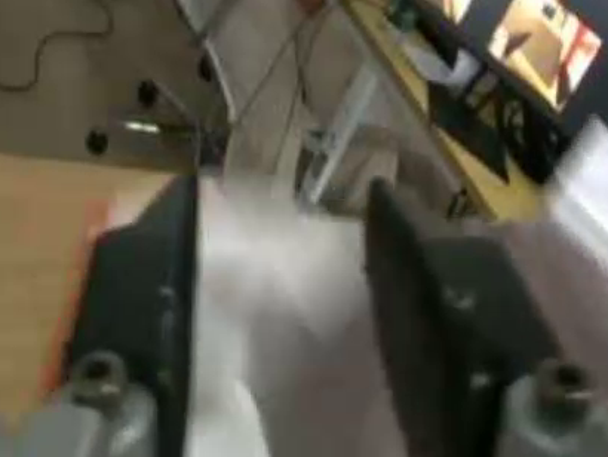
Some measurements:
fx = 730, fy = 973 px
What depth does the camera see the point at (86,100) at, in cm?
238.2 cm
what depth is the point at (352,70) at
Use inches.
66.8 in
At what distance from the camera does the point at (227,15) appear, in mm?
1899 mm
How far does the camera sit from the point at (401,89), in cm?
136.7 cm
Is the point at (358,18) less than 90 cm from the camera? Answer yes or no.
no
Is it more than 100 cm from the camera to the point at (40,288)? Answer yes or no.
no
